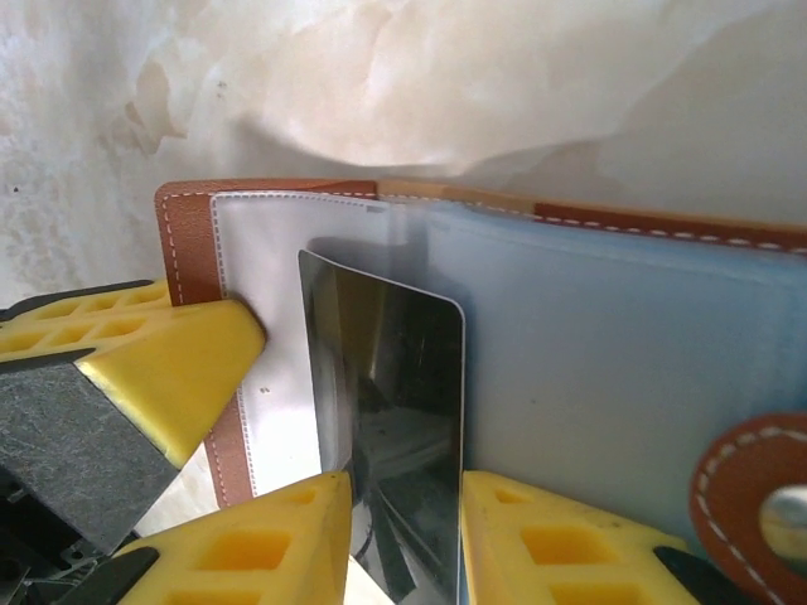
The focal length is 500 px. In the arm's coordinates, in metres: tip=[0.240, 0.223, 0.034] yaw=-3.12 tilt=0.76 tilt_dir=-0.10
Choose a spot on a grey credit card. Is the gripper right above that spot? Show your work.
Grey credit card: at (385, 339)
Spot straight below the gripper: (447, 464)
Gap right in the picture ≈ -0.019 m
Gap up in the picture ≈ 0.022 m
Picture right, in the arm's axes = (cos(yaw), sin(yaw)) = (cos(-3.12), sin(-3.12)) = (-1.000, -0.022)
Picture up, in the arm's axes = (-sin(yaw), cos(yaw)) = (0.022, -1.000)
Move = gap right · picture right + gap up · picture up = -0.019 · (-1.000, -0.022) + 0.022 · (0.022, -1.000) = (0.019, -0.022) m
Goal = tip + move = (0.240, 0.223) + (0.019, -0.022) = (0.259, 0.201) m
Length of the move = √(0.019² + (-0.022)²) = 0.029 m
Lined up (within 0.02 m)? 0.029 ≥ 0.02, so no
